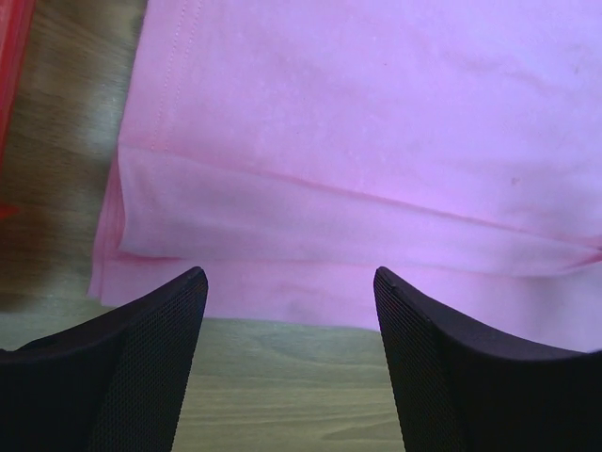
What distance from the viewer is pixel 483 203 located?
26.9 centimetres

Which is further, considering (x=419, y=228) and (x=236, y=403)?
(x=419, y=228)

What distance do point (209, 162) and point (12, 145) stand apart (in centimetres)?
8.4

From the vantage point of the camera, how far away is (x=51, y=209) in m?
0.168

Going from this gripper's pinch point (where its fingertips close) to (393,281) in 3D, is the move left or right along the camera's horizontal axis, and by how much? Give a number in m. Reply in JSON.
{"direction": "right", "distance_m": 0.037}

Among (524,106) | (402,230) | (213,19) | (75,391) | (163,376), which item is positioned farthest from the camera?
(524,106)

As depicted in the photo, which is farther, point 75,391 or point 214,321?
point 214,321

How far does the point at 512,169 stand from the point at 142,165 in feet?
0.832

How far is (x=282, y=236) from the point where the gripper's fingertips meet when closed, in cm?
6.5

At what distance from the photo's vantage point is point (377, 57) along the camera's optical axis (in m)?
0.216

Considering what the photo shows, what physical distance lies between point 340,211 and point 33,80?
0.162 metres

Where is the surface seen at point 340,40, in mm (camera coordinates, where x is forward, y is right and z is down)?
(205, 20, -107)

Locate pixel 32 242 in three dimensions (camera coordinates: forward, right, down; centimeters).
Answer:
(16.7, -12.4, 0.5)

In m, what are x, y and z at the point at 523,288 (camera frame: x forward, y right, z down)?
(0.301, 0.181, 0.048)

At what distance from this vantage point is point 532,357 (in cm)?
6.1

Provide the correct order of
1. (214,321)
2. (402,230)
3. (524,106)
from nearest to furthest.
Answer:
(214,321)
(402,230)
(524,106)

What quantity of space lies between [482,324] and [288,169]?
141 millimetres

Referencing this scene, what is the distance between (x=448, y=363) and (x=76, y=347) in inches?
2.94

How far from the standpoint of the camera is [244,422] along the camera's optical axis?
8.92 inches

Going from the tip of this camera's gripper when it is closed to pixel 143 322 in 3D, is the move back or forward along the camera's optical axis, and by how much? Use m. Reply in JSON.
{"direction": "back", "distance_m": 0.056}

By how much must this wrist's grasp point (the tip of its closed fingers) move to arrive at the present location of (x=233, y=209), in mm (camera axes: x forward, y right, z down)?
(49, -31, -30)

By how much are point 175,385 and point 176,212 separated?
0.096 metres

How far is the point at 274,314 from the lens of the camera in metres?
0.218

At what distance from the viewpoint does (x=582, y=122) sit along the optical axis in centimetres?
29.4

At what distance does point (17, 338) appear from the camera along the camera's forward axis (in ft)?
0.563

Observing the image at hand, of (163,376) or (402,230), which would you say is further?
(402,230)

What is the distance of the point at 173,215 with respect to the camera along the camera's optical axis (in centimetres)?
18.8
